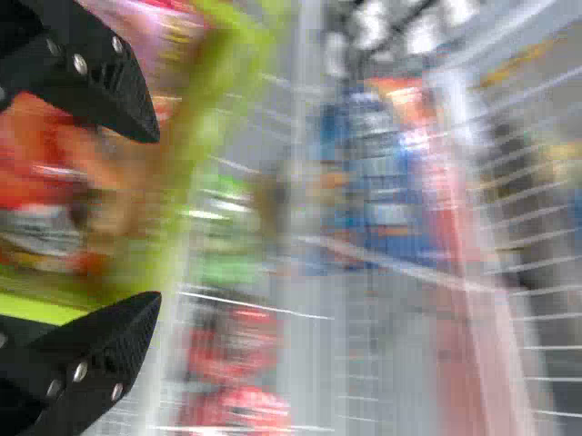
[INFO] Distance (the surface at (547,78), the surface at (340,179)) (centimeters): 167
[INFO] Euclidean distance the surface at (378,245) to the surface at (323,132) (centimeters): 19
[INFO] the surface at (340,179) camera depth (centimeters): 47
[INFO] range the surface at (390,221) to the surface at (17,400) (centimeters): 39
[INFO] nearest to cam (the surface at (547,78)|the surface at (17,400)): surface at (17,400)
[INFO] the surface at (390,221) depth estimate (centimeters): 43
[INFO] the surface at (323,132) depth estimate (centimeters): 51
